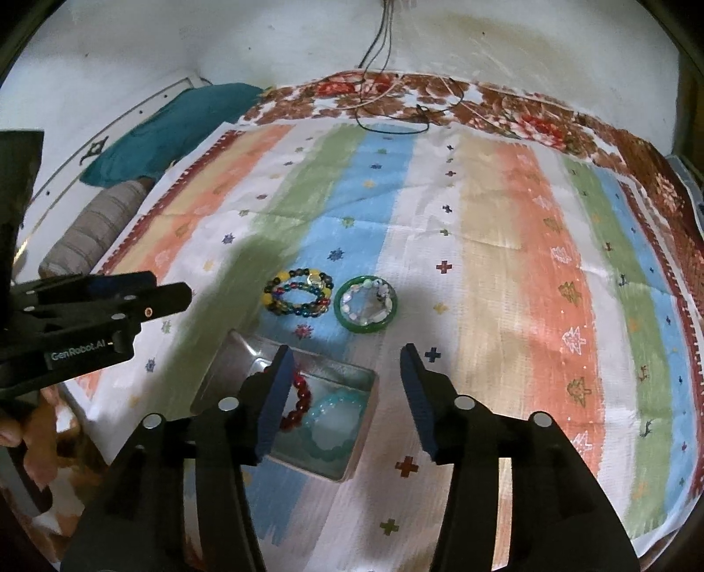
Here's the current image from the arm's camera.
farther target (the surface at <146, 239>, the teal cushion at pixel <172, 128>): teal cushion at pixel <172, 128>
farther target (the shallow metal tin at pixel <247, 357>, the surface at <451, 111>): surface at <451, 111>
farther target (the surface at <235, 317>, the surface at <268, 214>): surface at <268, 214>
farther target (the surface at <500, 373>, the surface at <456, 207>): surface at <456, 207>
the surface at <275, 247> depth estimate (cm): 38.0
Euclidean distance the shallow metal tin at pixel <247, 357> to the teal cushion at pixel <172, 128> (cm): 80.5
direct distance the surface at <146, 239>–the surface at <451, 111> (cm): 82.8
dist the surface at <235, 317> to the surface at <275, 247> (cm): 12.2
